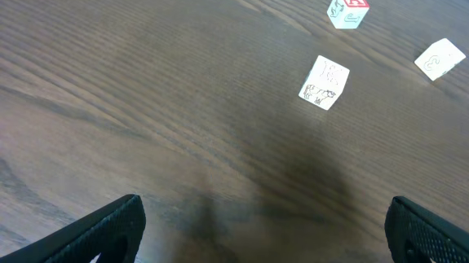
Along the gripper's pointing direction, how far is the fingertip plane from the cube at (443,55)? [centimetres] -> I'd say 20.9 cm.
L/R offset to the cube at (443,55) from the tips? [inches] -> For the cube at (443,55): 7.6 in to the right.
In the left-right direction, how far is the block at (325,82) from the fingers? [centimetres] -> 5.2 cm to the right to line up with the block at (325,82).
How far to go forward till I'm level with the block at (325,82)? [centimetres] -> Close to 13.8 cm.
